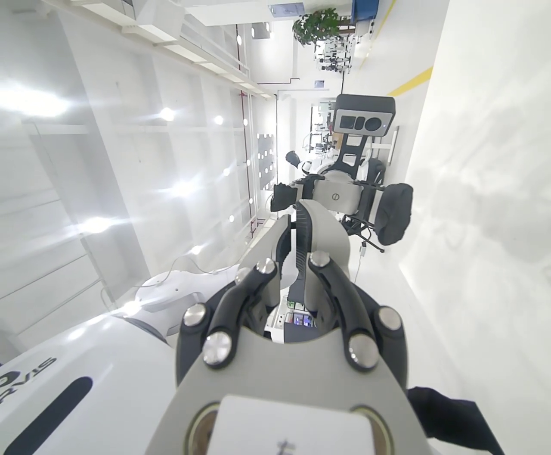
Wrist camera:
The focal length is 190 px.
Which is the closer of the two, the point at (267, 138) or the point at (119, 149)?
(A) the point at (119, 149) (B) the point at (267, 138)
A
closer to camera: the point at (245, 173) or the point at (481, 313)?
(A) the point at (245, 173) (B) the point at (481, 313)
B
closest to cam between the point at (97, 33) and the point at (395, 28)?
(A) the point at (395, 28) (B) the point at (97, 33)
A
Give the depth of the point at (107, 238) relative to the camera.
(A) 8.62 m (B) 18.56 m (C) 4.00 m
C
